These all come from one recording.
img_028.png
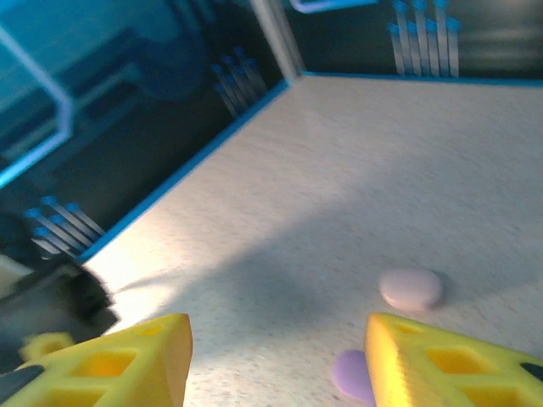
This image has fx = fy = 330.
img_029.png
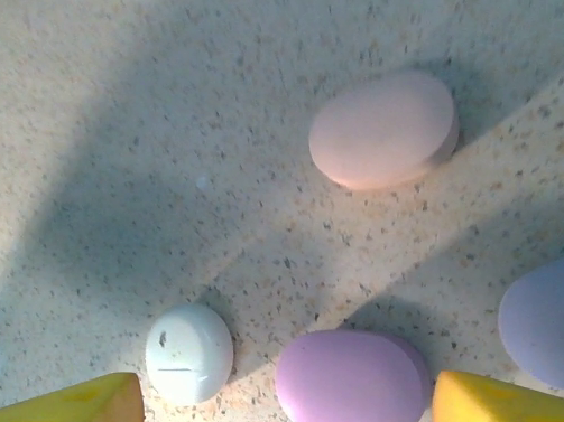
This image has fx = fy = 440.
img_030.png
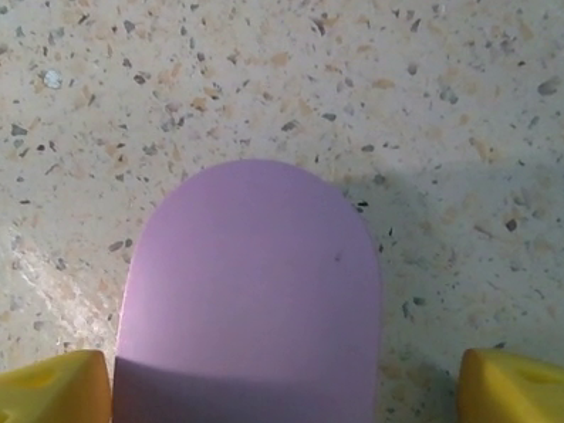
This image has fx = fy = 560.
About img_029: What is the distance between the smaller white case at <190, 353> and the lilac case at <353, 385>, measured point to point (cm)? 8.3
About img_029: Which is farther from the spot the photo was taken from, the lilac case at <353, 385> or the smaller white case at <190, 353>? smaller white case
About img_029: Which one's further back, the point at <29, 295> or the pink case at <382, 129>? point at <29, 295>
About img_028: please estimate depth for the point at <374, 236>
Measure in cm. 42.8
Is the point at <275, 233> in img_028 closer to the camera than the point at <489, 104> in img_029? nope
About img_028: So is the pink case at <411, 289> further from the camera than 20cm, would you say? yep
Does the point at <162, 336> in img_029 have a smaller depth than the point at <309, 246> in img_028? yep
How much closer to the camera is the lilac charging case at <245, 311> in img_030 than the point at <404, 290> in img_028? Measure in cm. 25.2
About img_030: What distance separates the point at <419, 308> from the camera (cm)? 10.5
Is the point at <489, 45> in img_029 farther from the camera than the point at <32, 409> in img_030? yep
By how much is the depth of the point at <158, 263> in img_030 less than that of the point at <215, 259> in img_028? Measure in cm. 43.8
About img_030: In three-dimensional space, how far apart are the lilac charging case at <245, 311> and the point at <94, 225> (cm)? 4.7
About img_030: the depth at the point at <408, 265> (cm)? 10.6
